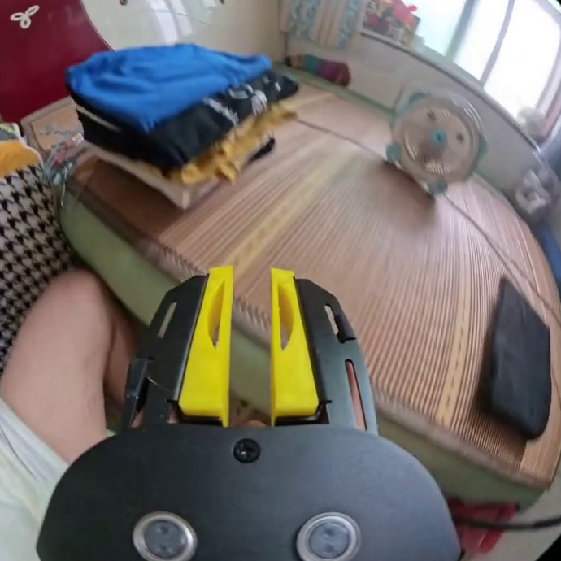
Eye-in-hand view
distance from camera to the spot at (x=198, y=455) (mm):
42
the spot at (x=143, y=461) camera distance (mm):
37
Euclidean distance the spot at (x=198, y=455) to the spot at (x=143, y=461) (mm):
14
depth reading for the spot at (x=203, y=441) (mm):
45
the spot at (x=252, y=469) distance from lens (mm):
41
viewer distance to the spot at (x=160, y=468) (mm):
37
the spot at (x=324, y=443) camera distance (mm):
47
